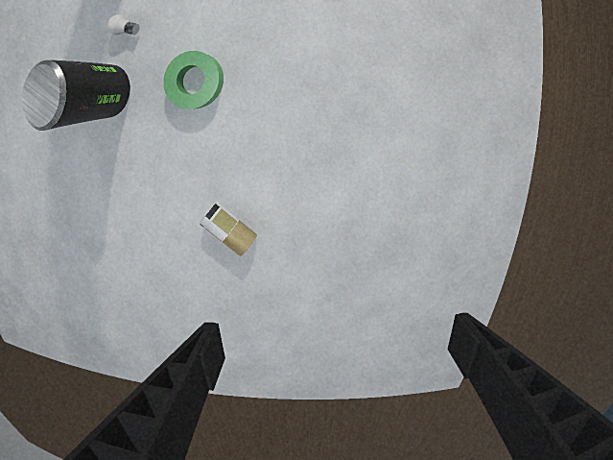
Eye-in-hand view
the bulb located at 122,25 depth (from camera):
0.245 metres
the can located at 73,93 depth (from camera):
0.197 metres
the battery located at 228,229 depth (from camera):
0.332 metres
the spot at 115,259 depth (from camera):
0.385 metres
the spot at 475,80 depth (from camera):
0.290 metres
